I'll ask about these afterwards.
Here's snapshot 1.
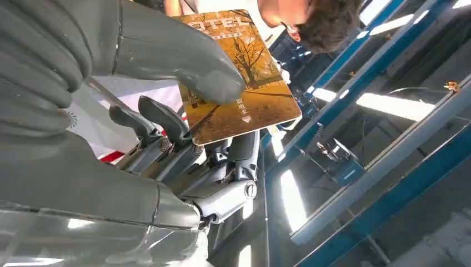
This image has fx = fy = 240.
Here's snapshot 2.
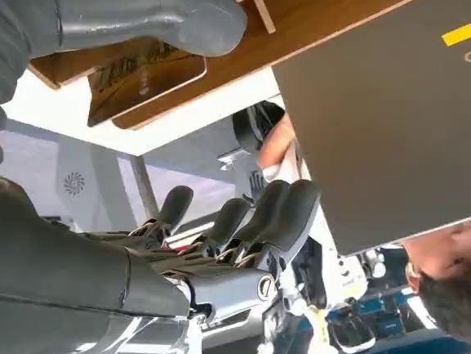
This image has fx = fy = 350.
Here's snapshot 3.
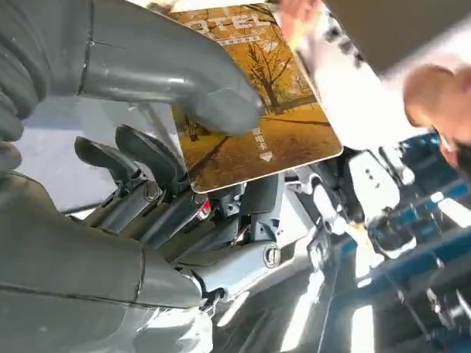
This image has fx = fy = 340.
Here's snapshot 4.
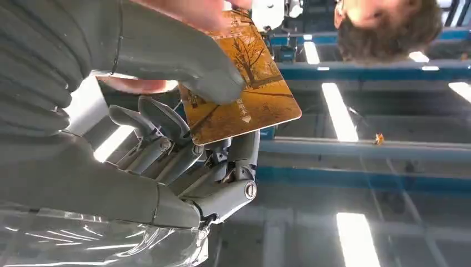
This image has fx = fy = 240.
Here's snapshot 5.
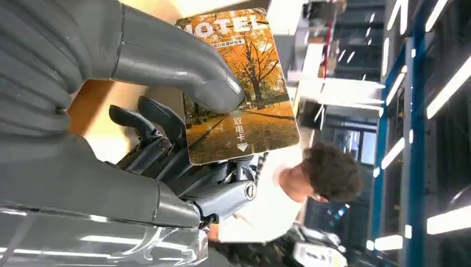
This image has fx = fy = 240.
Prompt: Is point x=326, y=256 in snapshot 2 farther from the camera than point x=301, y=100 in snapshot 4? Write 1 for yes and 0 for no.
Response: 0

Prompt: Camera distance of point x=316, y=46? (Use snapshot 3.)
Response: around 2.6 feet

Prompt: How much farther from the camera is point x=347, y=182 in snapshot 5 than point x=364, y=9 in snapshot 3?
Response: 1.8 feet

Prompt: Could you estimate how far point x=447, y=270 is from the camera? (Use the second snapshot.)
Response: around 1.9 feet

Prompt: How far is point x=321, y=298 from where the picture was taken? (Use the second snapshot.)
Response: around 6.1 feet

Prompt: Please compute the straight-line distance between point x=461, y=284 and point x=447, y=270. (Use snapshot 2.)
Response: around 0.1 feet

